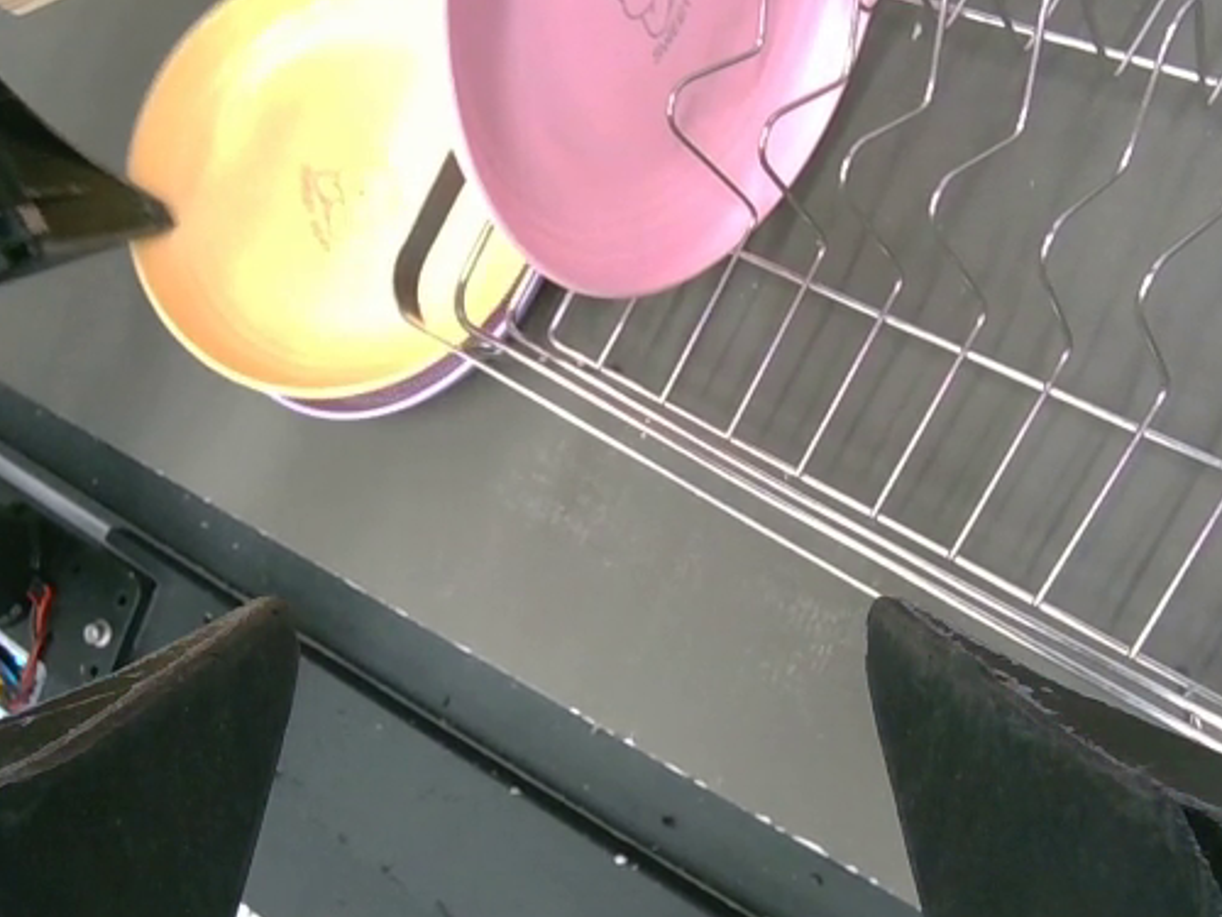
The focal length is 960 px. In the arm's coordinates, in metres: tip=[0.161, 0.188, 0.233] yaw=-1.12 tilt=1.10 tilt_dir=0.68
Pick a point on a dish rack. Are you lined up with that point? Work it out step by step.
Dish rack: pixel (1035, 368)
Where the gripper would land, going straight down: (836, 645)
Offset right in the picture ≈ 0.074 m
Offset up in the picture ≈ 0.096 m
Picture right, in the arm's axes = (cos(yaw), sin(yaw)) = (cos(-1.12), sin(-1.12)) = (0.436, -0.900)
Picture up, in the arm's axes = (-sin(yaw), cos(yaw)) = (0.900, 0.436)
Move = offset right · picture right + offset up · picture up = 0.074 · (0.436, -0.900) + 0.096 · (0.900, 0.436) = (0.119, -0.025) m
Goal = tip + move = (0.161, 0.188) + (0.119, -0.025) = (0.280, 0.163) m
Length of the move = √(0.119² + (-0.025)²) = 0.122 m
Lined up (within 0.02 m)? 0.122 ≥ 0.02, so no
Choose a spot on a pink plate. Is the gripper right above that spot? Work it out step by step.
Pink plate: pixel (590, 1)
Where the gripper would land, going straight down: (836, 645)
Offset right in the picture ≈ -0.041 m
Offset up in the picture ≈ 0.186 m
Picture right, in the arm's axes = (cos(yaw), sin(yaw)) = (cos(-1.12), sin(-1.12)) = (0.436, -0.900)
Picture up, in the arm's axes = (-sin(yaw), cos(yaw)) = (0.900, 0.436)
Move = offset right · picture right + offset up · picture up = -0.041 · (0.436, -0.900) + 0.186 · (0.900, 0.436) = (0.150, 0.118) m
Goal = tip + move = (0.161, 0.188) + (0.150, 0.118) = (0.311, 0.306) m
Length of the move = √(0.150² + 0.118²) = 0.191 m
Lined up (within 0.02 m)? 0.191 ≥ 0.02, so no
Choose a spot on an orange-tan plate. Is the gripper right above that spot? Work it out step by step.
Orange-tan plate: pixel (292, 143)
Where the gripper would land, going straight down: (836, 645)
Offset right in the picture ≈ -0.239 m
Offset up in the picture ≈ 0.237 m
Picture right, in the arm's axes = (cos(yaw), sin(yaw)) = (cos(-1.12), sin(-1.12)) = (0.436, -0.900)
Picture up, in the arm's axes = (-sin(yaw), cos(yaw)) = (0.900, 0.436)
Move = offset right · picture right + offset up · picture up = -0.239 · (0.436, -0.900) + 0.237 · (0.900, 0.436) = (0.109, 0.318) m
Goal = tip + move = (0.161, 0.188) + (0.109, 0.318) = (0.270, 0.506) m
Length of the move = √(0.109² + 0.318²) = 0.336 m
Lined up (within 0.02 m)? 0.336 ≥ 0.02, so no
